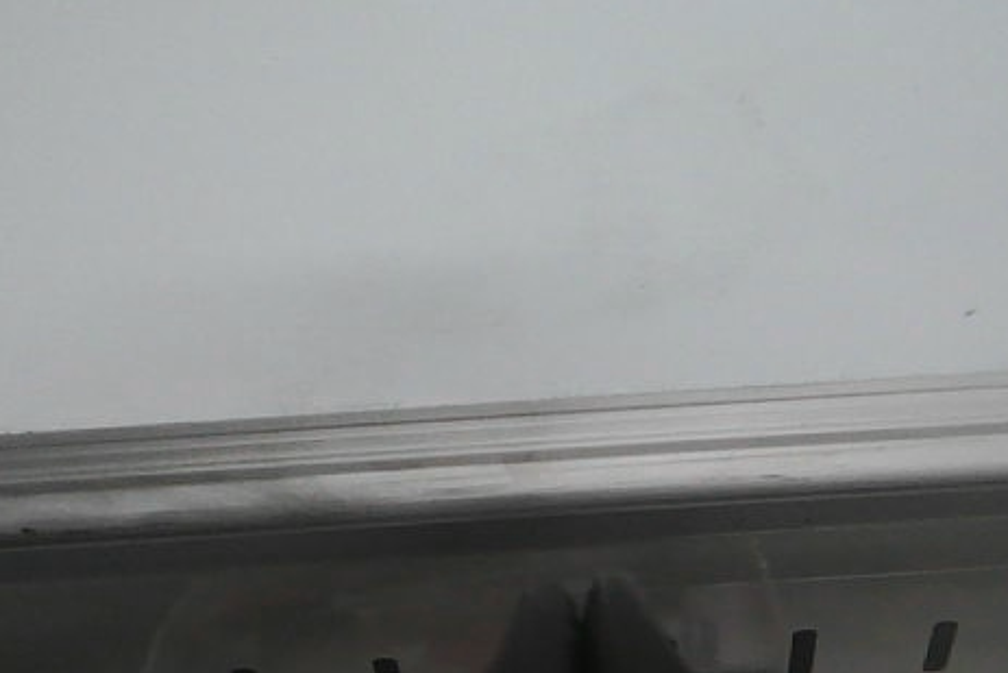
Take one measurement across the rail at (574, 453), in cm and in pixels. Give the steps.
Physical size: about 1.8 cm
Endpoints: (571, 402), (577, 500)
Size in the image = sqrt((577 - 571)^2 + (500 - 402)^2) = 98 px
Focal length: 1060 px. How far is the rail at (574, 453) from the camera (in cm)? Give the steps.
Depth = focal length * physical size / size in the image = 1060 * 1.8 / 98 = 19.5 cm
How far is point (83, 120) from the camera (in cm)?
20.4
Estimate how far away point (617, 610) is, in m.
0.10
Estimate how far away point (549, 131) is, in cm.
20.3
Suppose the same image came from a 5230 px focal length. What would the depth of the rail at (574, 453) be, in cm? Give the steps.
Depth = focal length * physical size / size in the image = 5230 * 1.8 / 98 = 96.1 cm
